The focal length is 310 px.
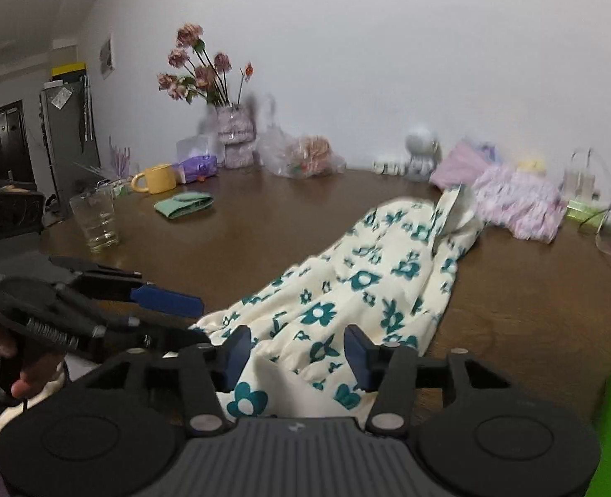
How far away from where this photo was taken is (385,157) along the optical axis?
816mm

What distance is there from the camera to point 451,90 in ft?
2.028

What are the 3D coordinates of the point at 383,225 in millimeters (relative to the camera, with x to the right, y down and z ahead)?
(97, -29, 380)

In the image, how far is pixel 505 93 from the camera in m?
0.532

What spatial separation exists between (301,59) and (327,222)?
25.73 inches

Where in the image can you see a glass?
[95,221]

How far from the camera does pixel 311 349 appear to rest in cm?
18.9

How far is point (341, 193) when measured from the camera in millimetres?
637

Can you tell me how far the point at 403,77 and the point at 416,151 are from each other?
8.06 inches

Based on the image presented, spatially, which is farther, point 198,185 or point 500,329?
point 198,185

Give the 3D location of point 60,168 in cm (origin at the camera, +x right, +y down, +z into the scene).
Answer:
(-233.8, -79.1, 221.0)

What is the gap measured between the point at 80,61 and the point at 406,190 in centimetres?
357.8

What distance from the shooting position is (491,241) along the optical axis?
37.9cm

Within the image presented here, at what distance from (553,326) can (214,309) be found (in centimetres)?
33.2

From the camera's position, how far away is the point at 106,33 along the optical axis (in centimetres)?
164.3

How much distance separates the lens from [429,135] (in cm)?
66.4

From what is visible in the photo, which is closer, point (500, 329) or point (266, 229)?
point (500, 329)

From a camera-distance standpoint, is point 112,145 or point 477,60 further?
point 112,145
